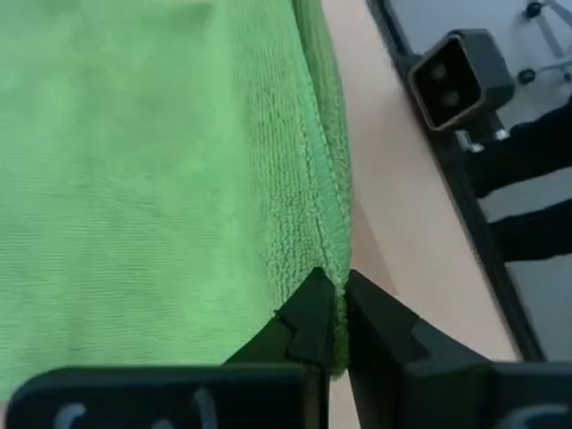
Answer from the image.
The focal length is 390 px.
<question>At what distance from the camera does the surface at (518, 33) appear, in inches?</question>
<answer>63.7 in</answer>
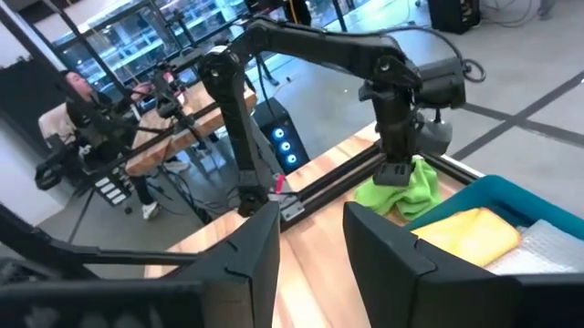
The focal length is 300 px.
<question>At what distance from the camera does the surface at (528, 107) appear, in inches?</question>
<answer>71.1 in</answer>
